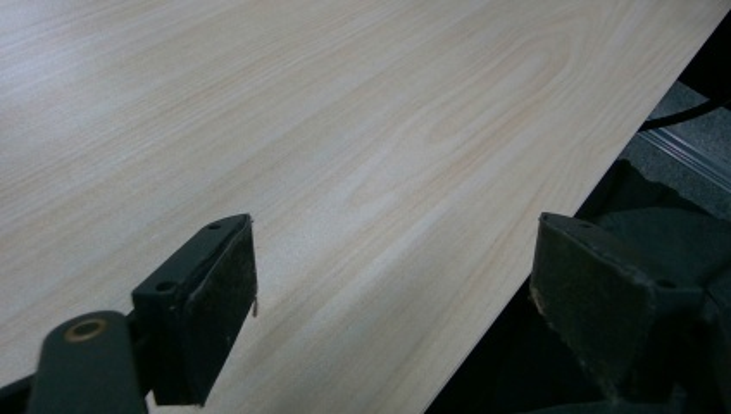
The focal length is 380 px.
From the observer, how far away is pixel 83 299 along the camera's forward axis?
0.378 ft

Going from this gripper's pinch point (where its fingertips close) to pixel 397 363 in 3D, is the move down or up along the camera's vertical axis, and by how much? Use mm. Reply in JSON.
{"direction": "down", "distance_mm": 43}

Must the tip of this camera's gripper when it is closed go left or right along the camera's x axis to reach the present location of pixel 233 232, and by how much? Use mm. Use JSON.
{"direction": "left", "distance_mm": 39}

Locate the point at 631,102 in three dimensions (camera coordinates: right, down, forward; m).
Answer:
(0.147, -0.058, 0.205)

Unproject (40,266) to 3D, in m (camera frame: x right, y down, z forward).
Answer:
(-0.103, 0.019, 0.118)

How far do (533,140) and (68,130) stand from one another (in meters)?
0.199

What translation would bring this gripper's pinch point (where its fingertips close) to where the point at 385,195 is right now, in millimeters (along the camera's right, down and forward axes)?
(-2, -12, 37)

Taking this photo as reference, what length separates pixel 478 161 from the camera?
167mm

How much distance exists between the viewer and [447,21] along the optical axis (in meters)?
0.217

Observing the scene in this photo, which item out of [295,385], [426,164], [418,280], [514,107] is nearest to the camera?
[295,385]

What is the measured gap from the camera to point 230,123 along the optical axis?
0.157 metres

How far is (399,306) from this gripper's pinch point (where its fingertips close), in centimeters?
3.1

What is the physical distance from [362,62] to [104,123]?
0.117m

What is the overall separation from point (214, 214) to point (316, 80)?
0.269 ft

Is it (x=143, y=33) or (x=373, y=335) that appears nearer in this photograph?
(x=373, y=335)

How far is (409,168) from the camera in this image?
159 mm

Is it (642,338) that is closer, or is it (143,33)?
(642,338)

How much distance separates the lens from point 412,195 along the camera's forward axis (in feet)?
0.500

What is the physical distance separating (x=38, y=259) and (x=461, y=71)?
19.4 cm

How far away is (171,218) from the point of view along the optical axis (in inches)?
5.22

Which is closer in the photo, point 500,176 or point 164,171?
point 164,171

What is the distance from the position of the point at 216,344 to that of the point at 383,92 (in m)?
0.139

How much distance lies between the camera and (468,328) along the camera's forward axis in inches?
5.07

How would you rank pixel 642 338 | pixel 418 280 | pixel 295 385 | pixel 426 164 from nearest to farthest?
pixel 642 338
pixel 295 385
pixel 418 280
pixel 426 164

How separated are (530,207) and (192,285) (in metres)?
0.137

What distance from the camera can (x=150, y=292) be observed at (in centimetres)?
6.1

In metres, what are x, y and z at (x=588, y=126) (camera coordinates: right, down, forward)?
(0.114, -0.041, 0.190)
